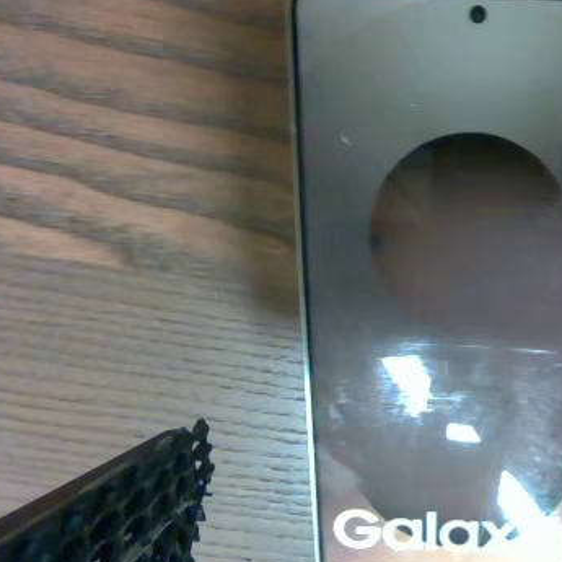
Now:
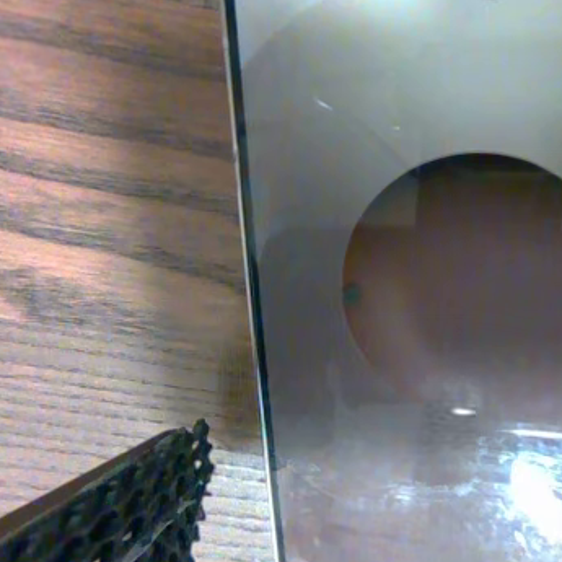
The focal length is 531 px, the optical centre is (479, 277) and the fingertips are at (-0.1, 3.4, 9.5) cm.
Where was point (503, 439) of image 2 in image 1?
[490, 357]
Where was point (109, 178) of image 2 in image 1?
[193, 156]
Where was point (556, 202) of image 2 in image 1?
[529, 170]
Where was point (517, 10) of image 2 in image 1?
[497, 32]
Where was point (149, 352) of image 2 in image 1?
[215, 292]
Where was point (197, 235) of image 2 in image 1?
[258, 199]
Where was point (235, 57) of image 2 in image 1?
[296, 66]
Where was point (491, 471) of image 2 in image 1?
[480, 382]
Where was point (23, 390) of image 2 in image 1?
[115, 323]
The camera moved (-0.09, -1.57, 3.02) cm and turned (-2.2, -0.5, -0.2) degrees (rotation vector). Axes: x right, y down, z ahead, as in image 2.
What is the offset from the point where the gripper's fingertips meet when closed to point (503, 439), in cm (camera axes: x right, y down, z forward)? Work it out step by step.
Same point in image 1: (490, 357)
Lens distortion: small
Corrected for the turn = (490, 357) rotated by (2.2, 0.5, 0.2) degrees = (494, 336)
Shift in y = 336 − 439 = -103 px
Pixels from centre = 336 − 277 = 59 px
Depth = (focal length × move down − pixels from centre × move ahead) / shift = (531 × (-1.57) − 59 × 3.02) / (-103) = (-833.67 − 178.18) / (-103) = -1011.85 / (-103) = 9.8 cm
Right of the camera = (x − centre x) × depth / focal length = (503 − 479) × 9.8 / 531 = 0.4 cm
Down from the camera = (y − centre y) × depth / focal length = (439 − 277) × 9.8 / 531 = 3.0 cm
Offset = (right, down, depth) − fingertips = (0.4, 3.0, 9.8) − (-0.1, 3.4, 9.5) = (0.5, -0.4, 0.3) cm
Between the fingers? yes
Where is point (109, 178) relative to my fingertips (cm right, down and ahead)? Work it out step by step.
Same point in image 1: (193, 156)
Lens distortion: small
Corrected for the turn = (193, 156) rotated by (2.2, 0.5, 0.2) degrees = (197, 134)
Shift in x = 197 − 109 = 88 px
Pixels from centre = 197 − 479 = -282 px
Depth = (focal length × move right − pixels from centre × move ahead) / shift = (531 × (-0.09) − (-282) × 3.02) / 88 = (-47.79 − (-851.64)) / 88 = 803.85 / 88 = 9.1 cm
Right of the camera = (x − centre x) × depth / focal length = (109 − 479) × 9.1 / 531 = -6.3 cm
Down from the camera = (y − centre y) × depth / focal length = (178 − 277) × 9.1 / 531 = -1.7 cm
Offset = (right, down, depth) − fingertips = (-6.3, -1.7, 9.1) − (-0.1, 3.4, 9.5) = (-6.2, -5.1, -0.4) cm
Between the fingers? no
